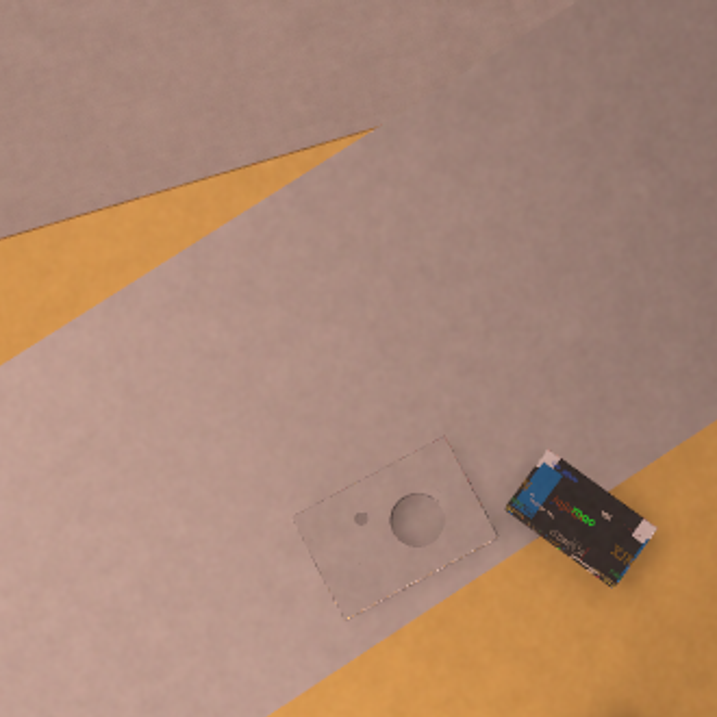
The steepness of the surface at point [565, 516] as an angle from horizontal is 0 degrees.
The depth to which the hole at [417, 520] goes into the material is 13 millimetres.
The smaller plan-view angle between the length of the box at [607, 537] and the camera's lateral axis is 37 degrees.
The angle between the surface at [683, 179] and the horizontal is 0 degrees.
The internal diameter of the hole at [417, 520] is 31 millimetres.
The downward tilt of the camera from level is 80 degrees.
